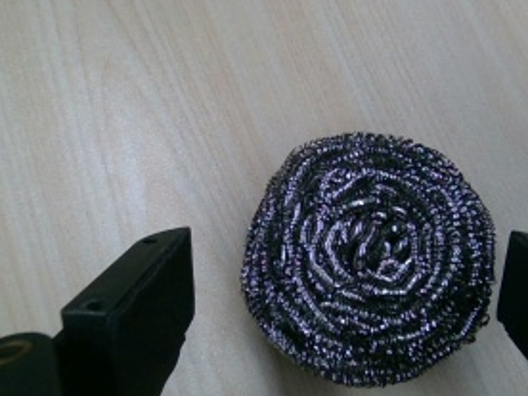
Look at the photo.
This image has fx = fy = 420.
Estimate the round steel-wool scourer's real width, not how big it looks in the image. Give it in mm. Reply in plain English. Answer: Approximately 57 mm.
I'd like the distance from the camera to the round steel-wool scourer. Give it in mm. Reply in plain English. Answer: It's 91 mm away.
